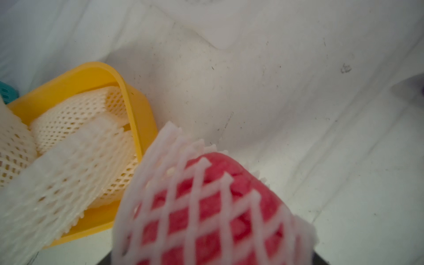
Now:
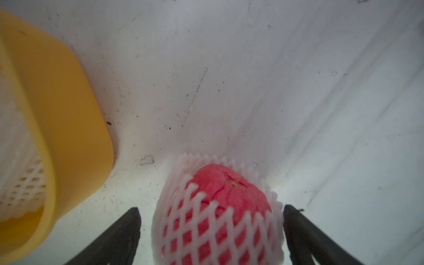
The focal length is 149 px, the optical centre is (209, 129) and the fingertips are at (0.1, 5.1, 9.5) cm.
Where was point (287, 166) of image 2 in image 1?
[293, 188]
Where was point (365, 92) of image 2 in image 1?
[353, 134]
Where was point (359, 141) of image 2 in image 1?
[352, 172]
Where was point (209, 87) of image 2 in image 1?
[233, 125]
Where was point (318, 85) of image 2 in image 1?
[315, 128]
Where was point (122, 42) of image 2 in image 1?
[177, 93]
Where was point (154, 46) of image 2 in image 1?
[198, 97]
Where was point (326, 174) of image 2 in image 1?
[326, 198]
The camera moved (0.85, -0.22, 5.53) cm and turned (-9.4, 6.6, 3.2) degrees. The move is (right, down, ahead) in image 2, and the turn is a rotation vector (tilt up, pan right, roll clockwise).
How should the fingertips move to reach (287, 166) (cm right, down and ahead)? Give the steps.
In image 1: (293, 188)
Lens distortion: small
Corrected for the turn = (293, 188) rotated by (9.4, -6.6, -3.2) degrees = (271, 155)
Disparity in x = 271 - 287 = -16 px
Pixels from centre = 271 - 209 = 62 px
Depth = (focal length * move right - pixels from centre * move ahead) / disparity = (149 * 0.85 - 62 * 5.53) / (-16) = (126.65 - 342.86) / (-16) = -216.21 / (-16) = 13.5 cm
Right of the camera: about 7.1 cm
Down from the camera: about 3.2 cm
From the fingertips = (right, down, depth) - fingertips = (7.1, 3.2, 13.5) - (0.1, 5.1, 9.5) = (7.0, -1.9, 4.0) cm
Between the fingers? no
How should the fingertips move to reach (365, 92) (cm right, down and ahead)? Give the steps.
In image 1: (353, 134)
Lens distortion: small
Corrected for the turn = (353, 134) rotated by (9.4, -6.6, -3.2) degrees = (324, 103)
Disparity in x = 324 - 365 = -41 px
Pixels from centre = 324 - 209 = 115 px
Depth = (focal length * move right - pixels from centre * move ahead) / disparity = (149 * 0.85 - 115 * 5.53) / (-41) = (126.65 - 635.95) / (-41) = -509.3 / (-41) = 12.4 cm
Right of the camera: about 13.0 cm
Down from the camera: about -2.9 cm
From the fingertips = (right, down, depth) - fingertips = (13.0, -2.9, 12.4) - (0.1, 5.1, 9.5) = (12.9, -8.0, 2.9) cm
Between the fingers? no
